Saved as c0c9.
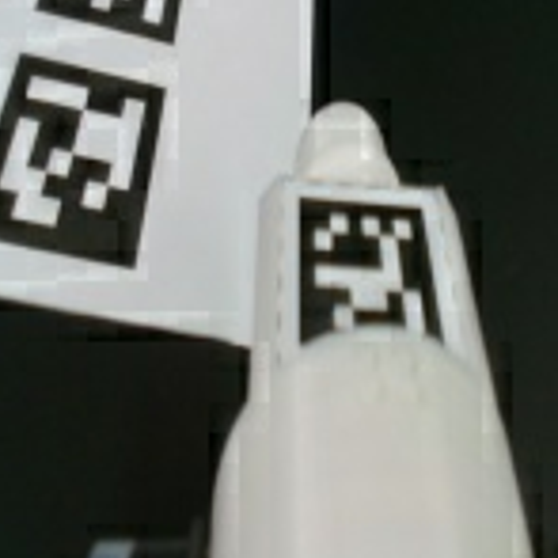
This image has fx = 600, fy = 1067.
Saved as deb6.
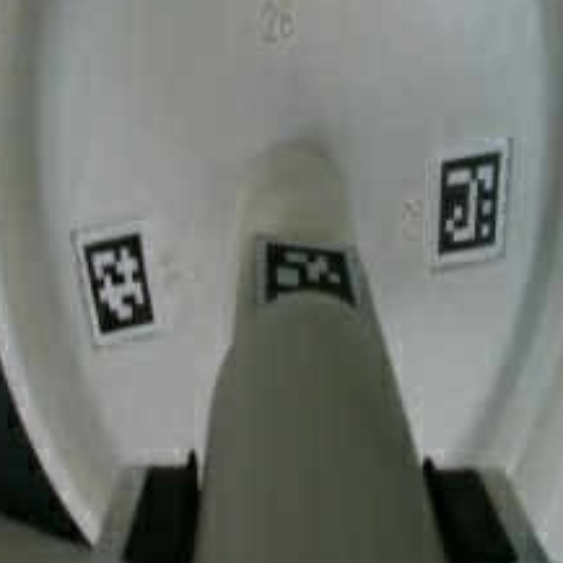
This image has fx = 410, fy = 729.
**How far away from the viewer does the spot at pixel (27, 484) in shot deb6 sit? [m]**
around 0.175 m

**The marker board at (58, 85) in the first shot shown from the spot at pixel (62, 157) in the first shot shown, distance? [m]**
around 0.020 m

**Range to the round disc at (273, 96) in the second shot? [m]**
around 0.135 m

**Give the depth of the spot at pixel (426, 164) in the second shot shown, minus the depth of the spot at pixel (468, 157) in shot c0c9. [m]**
-0.076 m

